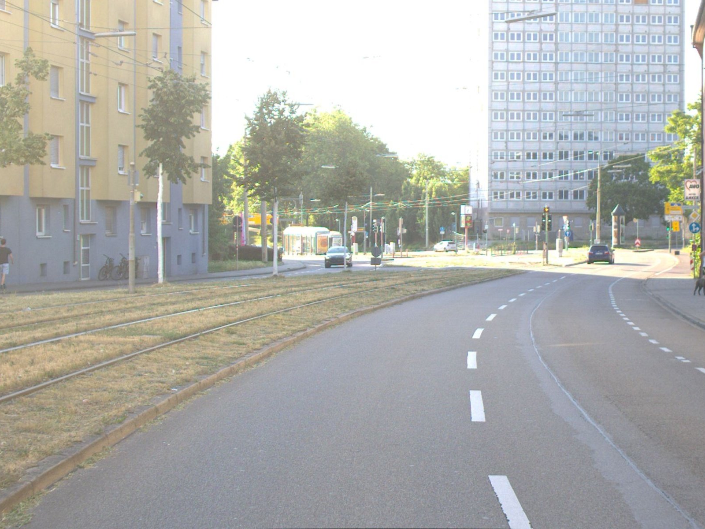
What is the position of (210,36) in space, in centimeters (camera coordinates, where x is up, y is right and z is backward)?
(1190, -742, -7930)

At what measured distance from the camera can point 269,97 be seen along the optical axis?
65.7 meters

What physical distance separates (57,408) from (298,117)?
53775 mm

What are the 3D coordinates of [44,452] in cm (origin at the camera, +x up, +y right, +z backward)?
(-122, -201, -990)

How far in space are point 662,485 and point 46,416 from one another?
4.86m

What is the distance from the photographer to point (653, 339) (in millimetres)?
25126

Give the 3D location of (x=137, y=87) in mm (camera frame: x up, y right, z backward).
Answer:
(8037, -9861, -69400)

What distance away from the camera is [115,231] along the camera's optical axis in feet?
222

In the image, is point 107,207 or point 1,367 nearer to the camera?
point 1,367

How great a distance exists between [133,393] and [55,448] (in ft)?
11.8

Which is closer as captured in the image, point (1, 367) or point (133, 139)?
point (1, 367)

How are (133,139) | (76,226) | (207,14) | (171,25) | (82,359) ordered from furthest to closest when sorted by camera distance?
(207,14) → (171,25) → (133,139) → (76,226) → (82,359)

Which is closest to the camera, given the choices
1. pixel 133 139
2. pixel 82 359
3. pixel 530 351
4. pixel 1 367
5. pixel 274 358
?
pixel 1 367

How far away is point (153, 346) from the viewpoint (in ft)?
61.5

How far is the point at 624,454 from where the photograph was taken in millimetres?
11034

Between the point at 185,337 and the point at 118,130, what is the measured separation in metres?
47.4

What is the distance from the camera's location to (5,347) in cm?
1795

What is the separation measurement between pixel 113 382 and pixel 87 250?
2008 inches

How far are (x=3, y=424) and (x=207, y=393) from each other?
12.6 ft

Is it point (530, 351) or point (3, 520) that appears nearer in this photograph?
point (3, 520)

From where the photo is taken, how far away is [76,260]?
6321cm

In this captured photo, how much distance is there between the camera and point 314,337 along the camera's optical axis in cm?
2361

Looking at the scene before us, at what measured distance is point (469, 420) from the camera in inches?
515
